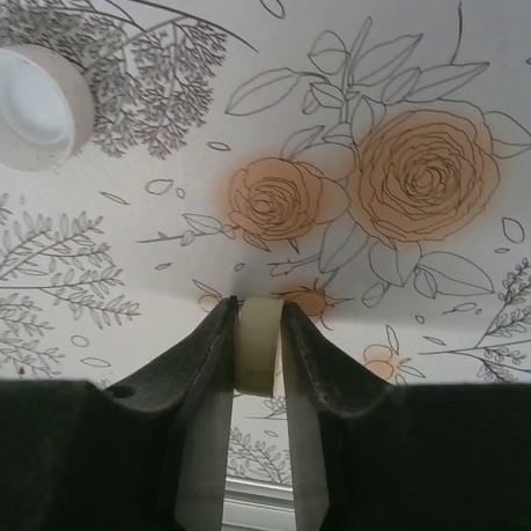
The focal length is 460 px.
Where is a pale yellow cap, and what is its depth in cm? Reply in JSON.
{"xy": [260, 329], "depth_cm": 13.8}
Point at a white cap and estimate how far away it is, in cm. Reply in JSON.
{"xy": [21, 105], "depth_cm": 12.3}
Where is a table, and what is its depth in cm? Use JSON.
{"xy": [469, 69], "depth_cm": 10.8}
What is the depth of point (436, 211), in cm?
12.7
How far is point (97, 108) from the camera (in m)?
0.123
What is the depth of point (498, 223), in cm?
12.7
